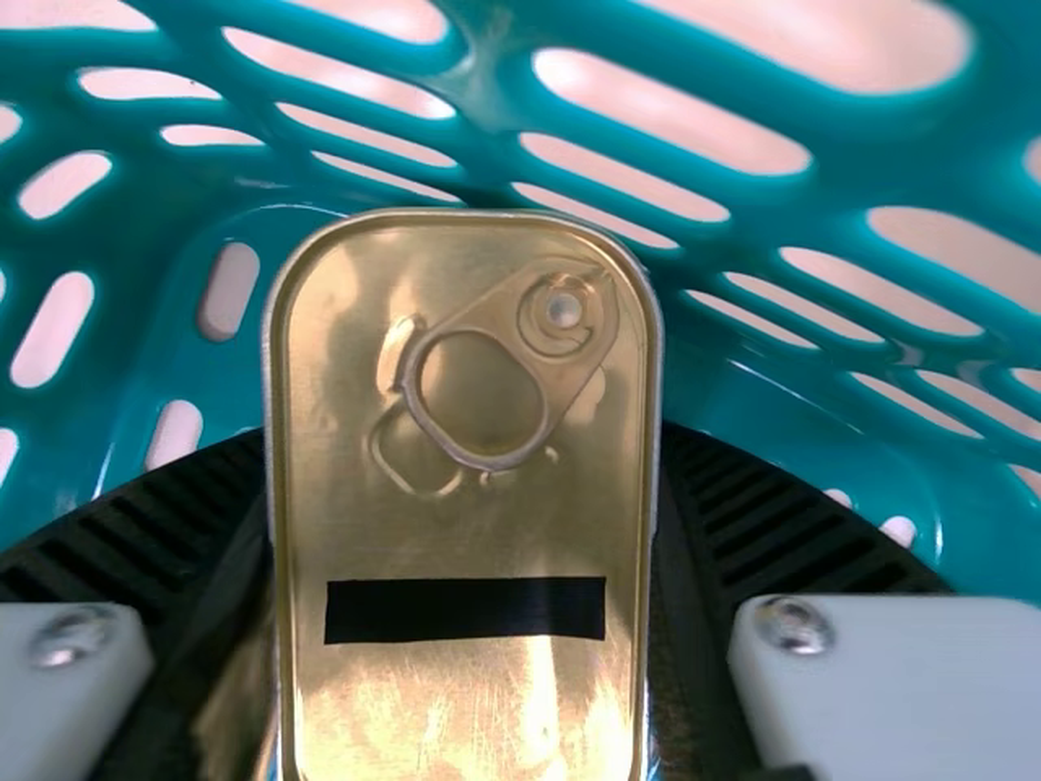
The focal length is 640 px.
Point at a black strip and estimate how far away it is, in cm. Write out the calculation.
Pixel: (366, 610)
Opposite edges: (325, 612), (603, 608)
Apparent size = √((603 − 325)² + (612 − 608)²) = 278 px
Physical size ≈ 4.1 cm
Distance = focal length × physical size / apparent size = 640 × 4.1 / 278 = 9.4 cm
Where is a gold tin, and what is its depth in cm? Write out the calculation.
Pixel: (464, 358)
Opposite edges: (270, 495), (654, 495)
Apparent size = 654 − 270 = 384 px
Physical size ≈ 5.6 cm
Distance = focal length × physical size / apparent size = 640 × 5.6 / 384 = 9.3 cm
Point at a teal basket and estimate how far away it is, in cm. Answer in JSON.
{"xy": [815, 171], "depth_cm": 5.6}
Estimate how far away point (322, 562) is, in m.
0.092
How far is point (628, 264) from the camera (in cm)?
9.3
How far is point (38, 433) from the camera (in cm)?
12.0
